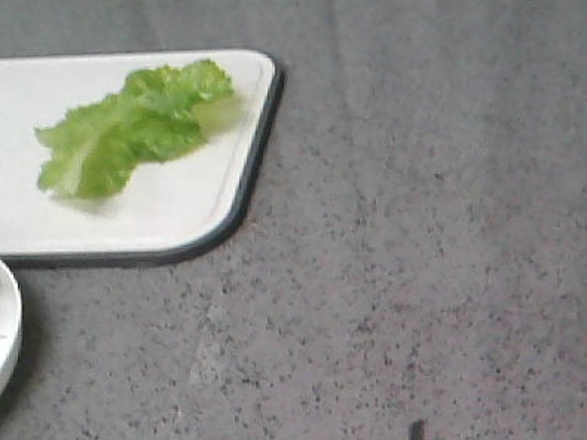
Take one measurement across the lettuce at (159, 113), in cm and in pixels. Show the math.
Actual size: about 14.0 cm
Edges: (37, 181), (227, 76)
Size in pixels = sqrt((227 - 37)^2 + (181 - 76)^2) = 217 px
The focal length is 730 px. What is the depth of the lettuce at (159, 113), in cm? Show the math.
Depth = focal length * actual size / size in pixels = 730 * 14.0 / 217 = 47.1 cm
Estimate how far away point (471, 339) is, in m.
0.36
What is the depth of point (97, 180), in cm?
44.7
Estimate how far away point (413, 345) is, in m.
0.36
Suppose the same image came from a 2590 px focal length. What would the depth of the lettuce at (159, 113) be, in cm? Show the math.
Depth = focal length * actual size / size in pixels = 2590 * 14.0 / 217 = 167.1 cm
